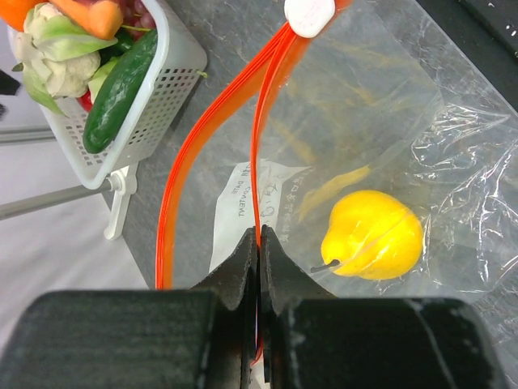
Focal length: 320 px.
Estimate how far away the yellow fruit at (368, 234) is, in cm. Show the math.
Actual span ≈ 6.9 cm
Edges: (328, 229), (421, 242)
Span in the image = √((421 − 328)² + (242 − 229)²) = 94 px
Depth = focal length × actual span / span in the image = 320 × 6.9 / 94 = 23.5 cm
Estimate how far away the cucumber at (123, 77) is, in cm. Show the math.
Actual span ≈ 14.8 cm
Edges: (89, 152), (144, 35)
Span in the image = √((144 − 89)² + (152 − 35)²) = 129 px
Depth = focal length × actual span / span in the image = 320 × 14.8 / 129 = 36.7 cm
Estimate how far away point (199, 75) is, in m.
0.414
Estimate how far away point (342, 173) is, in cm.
32.3
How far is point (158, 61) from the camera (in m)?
0.315
